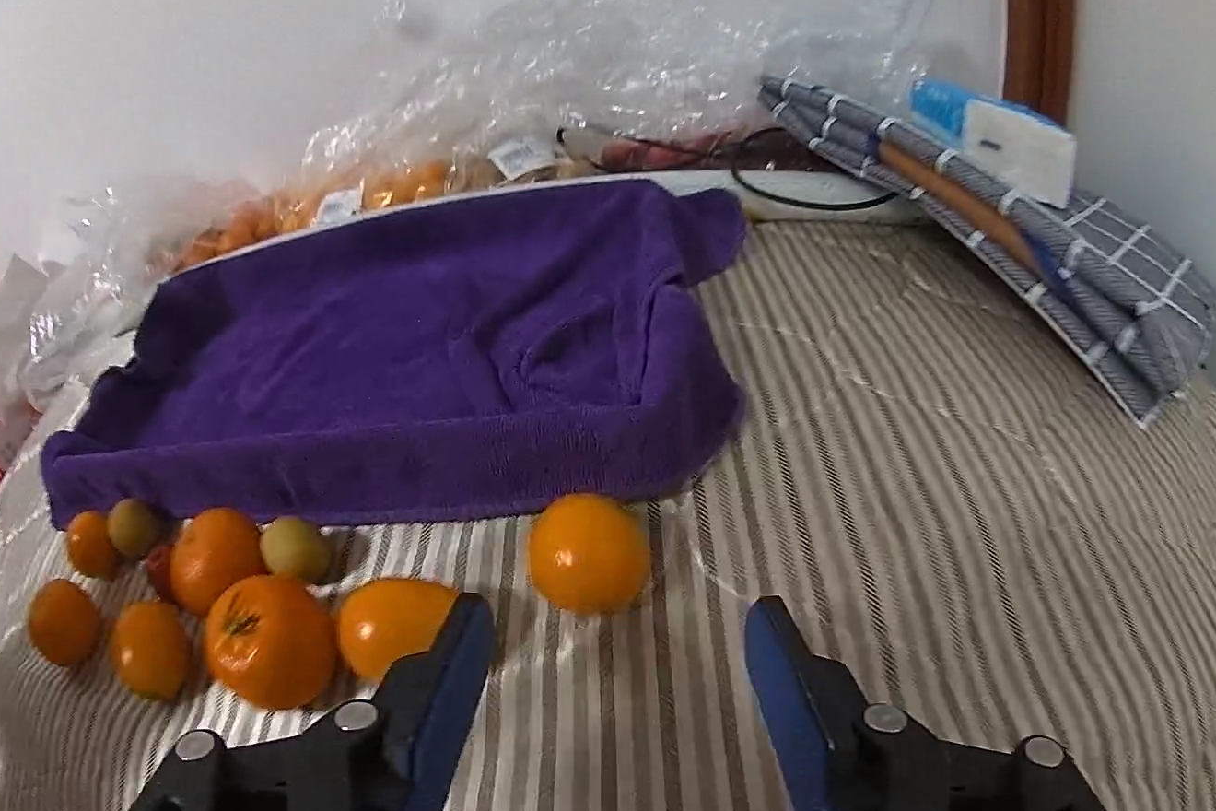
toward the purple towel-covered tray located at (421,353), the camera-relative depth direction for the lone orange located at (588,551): farther
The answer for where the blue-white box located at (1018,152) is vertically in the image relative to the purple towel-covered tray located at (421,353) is up.
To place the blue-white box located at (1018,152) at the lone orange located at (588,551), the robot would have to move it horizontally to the left in the image.
